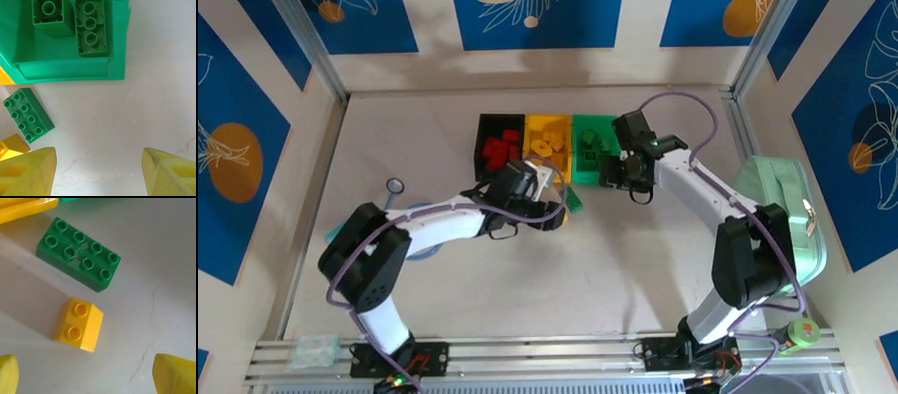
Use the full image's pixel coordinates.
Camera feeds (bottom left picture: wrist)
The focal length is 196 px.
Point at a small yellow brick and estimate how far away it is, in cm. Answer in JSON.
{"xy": [78, 324], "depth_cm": 13.2}
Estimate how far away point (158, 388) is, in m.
0.09
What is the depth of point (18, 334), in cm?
14.6
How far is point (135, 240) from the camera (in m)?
0.20
